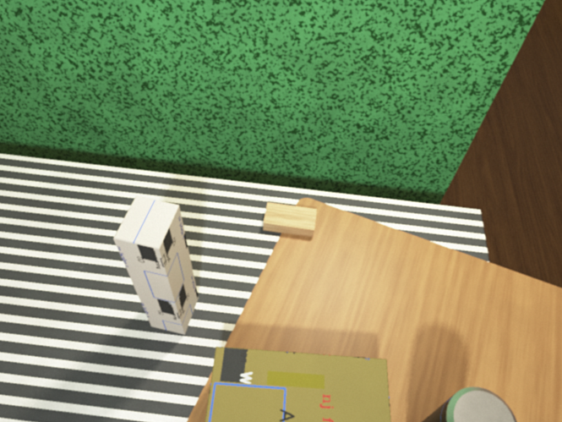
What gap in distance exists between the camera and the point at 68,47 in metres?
0.673

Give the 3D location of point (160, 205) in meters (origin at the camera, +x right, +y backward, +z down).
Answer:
(-0.100, -0.399, -0.004)

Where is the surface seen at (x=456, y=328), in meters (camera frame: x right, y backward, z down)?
(0.196, -0.536, 0.131)

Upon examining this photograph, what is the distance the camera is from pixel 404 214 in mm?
625

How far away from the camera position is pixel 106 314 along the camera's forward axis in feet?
1.734

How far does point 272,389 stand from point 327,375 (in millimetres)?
51

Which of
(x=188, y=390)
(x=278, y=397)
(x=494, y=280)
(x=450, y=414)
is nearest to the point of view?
(x=450, y=414)

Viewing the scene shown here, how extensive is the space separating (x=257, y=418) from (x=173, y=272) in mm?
143

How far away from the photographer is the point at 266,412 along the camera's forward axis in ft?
1.367

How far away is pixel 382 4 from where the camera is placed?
56.8 centimetres

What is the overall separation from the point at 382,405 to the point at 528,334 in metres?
0.220

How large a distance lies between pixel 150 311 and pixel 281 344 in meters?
0.140

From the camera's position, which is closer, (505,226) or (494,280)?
(494,280)

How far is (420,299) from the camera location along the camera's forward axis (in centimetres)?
55.5

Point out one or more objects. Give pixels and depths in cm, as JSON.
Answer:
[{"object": "block", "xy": [290, 219], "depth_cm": 59.2}, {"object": "box", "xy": [159, 262], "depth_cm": 39.5}]

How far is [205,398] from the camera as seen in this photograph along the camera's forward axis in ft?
1.581

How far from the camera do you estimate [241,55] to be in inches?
25.58

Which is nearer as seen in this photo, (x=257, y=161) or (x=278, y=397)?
(x=278, y=397)
